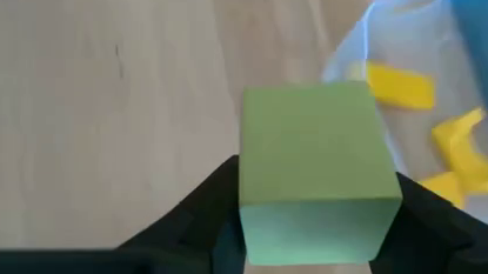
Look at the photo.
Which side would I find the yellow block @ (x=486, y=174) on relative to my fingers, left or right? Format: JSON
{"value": "right"}

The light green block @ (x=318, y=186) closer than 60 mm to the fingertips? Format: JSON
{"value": true}

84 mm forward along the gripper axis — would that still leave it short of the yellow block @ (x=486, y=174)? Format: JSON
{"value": true}

